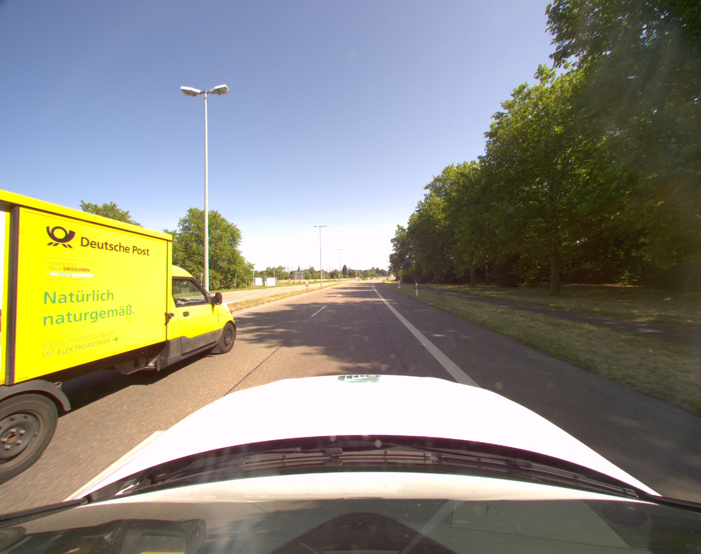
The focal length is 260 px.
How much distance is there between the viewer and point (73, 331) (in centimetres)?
251

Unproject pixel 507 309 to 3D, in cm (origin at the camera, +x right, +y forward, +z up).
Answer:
(682, 1173, -150)

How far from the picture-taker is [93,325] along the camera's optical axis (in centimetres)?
269

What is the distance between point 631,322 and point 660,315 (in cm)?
206

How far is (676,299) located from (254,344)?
75.0ft

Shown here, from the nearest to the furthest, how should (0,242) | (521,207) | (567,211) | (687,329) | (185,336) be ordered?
(0,242), (185,336), (687,329), (567,211), (521,207)

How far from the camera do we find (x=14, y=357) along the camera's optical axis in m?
2.07

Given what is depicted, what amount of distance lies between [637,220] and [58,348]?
13807 millimetres

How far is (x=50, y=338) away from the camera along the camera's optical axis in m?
2.31

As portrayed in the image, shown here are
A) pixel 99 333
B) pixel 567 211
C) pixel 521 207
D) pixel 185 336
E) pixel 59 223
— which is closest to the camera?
pixel 59 223

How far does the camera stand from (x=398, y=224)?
214 ft

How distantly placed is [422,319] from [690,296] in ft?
61.8

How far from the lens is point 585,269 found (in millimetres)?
36210

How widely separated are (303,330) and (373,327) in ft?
6.98

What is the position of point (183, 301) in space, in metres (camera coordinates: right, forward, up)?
(-2.69, 4.10, -0.40)

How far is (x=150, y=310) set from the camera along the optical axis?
4.12 m

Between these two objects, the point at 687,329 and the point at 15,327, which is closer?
the point at 15,327

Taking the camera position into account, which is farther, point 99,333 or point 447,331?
point 447,331

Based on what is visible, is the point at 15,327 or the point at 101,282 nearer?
the point at 15,327

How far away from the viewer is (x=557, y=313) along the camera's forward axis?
10861 millimetres

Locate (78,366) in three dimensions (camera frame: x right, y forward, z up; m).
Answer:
(-2.67, 2.53, -0.86)

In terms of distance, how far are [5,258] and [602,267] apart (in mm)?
47224

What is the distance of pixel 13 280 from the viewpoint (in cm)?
206
